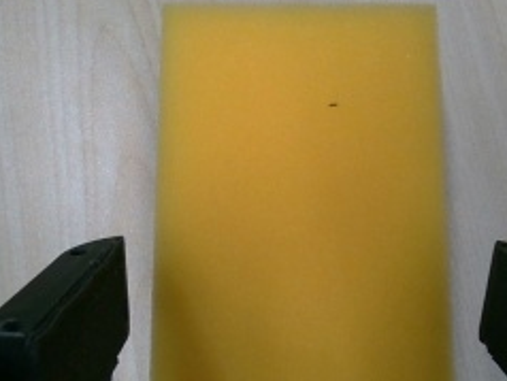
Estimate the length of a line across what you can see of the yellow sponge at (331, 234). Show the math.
True span ≈ 6.8 cm
Opposite edges: (156, 234), (444, 234)
Span in pixels = 444 - 156 = 288 px
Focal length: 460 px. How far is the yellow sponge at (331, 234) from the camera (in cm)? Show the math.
Distance = focal length × true span / span in pixels = 460 × 6.8 / 288 = 10.9 cm
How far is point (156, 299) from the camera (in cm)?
10.9
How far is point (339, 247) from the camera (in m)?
0.109
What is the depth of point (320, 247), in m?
0.109
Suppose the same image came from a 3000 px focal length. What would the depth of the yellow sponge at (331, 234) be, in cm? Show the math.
Distance = focal length × true span / span in pixels = 3000 × 6.8 / 288 = 70.8 cm
